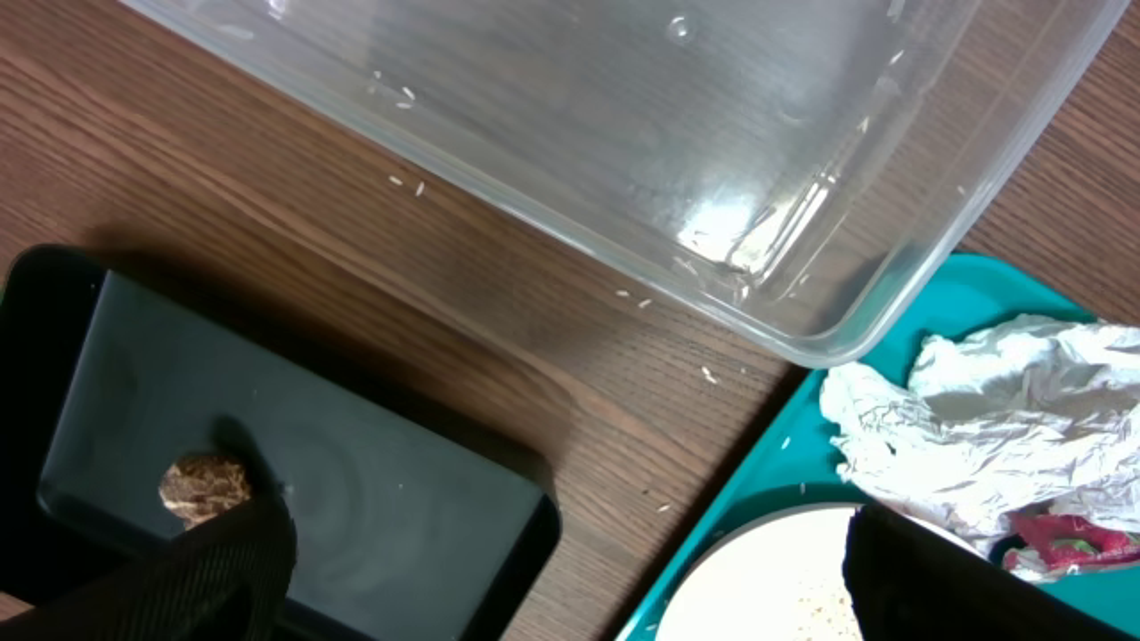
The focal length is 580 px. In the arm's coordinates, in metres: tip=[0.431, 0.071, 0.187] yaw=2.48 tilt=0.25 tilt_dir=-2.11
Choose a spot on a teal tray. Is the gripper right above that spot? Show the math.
Teal tray: at (980, 292)
Where the gripper would land: (581, 309)
Offset right in the picture ≈ 0.183 m
Offset up in the picture ≈ 0.014 m
Picture right, in the arm's axes = (cos(yaw), sin(yaw)) = (cos(2.48), sin(2.48)) = (-0.789, 0.614)
Picture up, in the arm's axes = (-sin(yaw), cos(yaw)) = (-0.614, -0.789)
Move = offset right × picture right + offset up × picture up = 0.183 × (-0.789, 0.614) + 0.014 × (-0.614, -0.789) = (-0.153, 0.101) m
Goal = tip + move = (0.431, 0.071) + (-0.153, 0.101) = (0.278, 0.172) m
Distance to move = √((-0.153)² + 0.101²) = 0.183 m
Lined up (within 0.02 m)? 0.183 ≥ 0.02, so no
